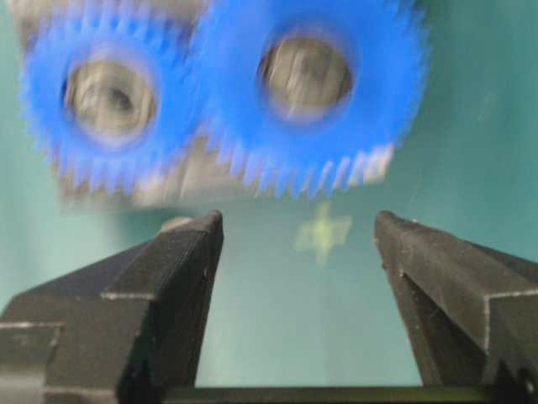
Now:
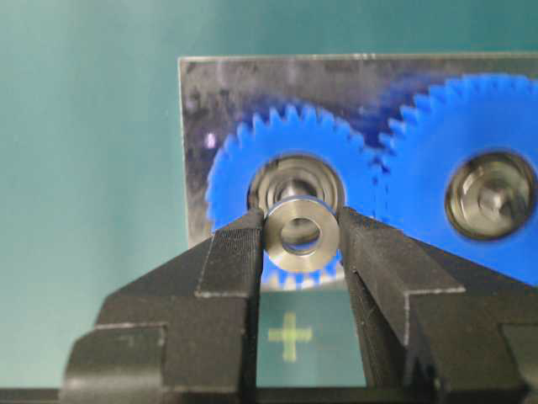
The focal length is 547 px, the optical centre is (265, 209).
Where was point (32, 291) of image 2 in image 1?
out of view
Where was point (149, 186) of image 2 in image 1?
[19, 105]
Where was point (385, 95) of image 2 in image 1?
out of view
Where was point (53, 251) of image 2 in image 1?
out of view
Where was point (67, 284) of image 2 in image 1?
out of view
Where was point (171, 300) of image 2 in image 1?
on the gripper
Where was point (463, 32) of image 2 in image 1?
out of view
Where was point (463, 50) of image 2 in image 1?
out of view
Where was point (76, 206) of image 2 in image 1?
out of view
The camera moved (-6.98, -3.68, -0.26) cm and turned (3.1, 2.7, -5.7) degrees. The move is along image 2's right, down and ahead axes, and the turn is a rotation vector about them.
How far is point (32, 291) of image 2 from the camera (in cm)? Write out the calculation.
Same point in image 1: out of view, so can't triangulate
Estimated depth ≈ 27.2 cm
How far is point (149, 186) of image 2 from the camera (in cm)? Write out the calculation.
Same point in image 1: (19, 105)
Lens distortion: small
Corrected for the turn = (19, 105) rotated by (-3.1, -2.7, 5.7) degrees = (0, 108)
Parallax in x = 0 - 149 = -149 px
Pixels from centre = 0 - 265 = -265 px
Depth = (focal length * move right - pixels from centre * move ahead) / parallax = (547 * (-6.98) - (-265) * (-0.26)) / (-149) = (-3818.06 - 68.9) / (-149) = -3886.96 / (-149) = 26.1 cm
